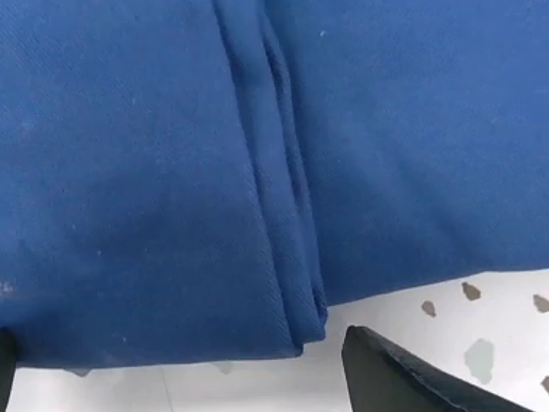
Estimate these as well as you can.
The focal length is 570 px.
Prompt: what is distance between the surface at (477, 184) and the surface at (397, 113)
Reply in plain English.
Response: It's about 25 mm.

Prompt: Can you tell how far the surface at (530, 404) is from the camera? Reply in plain English.
Response: That's 166 mm.

Prompt: the surface at (131, 386) or the surface at (433, 196) nearer to camera
Reply in plain English.
Response: The surface at (433, 196), I think.

Prompt: How far does the camera sit from the surface at (397, 113)? Reply in plain English.
Response: Approximately 128 mm.

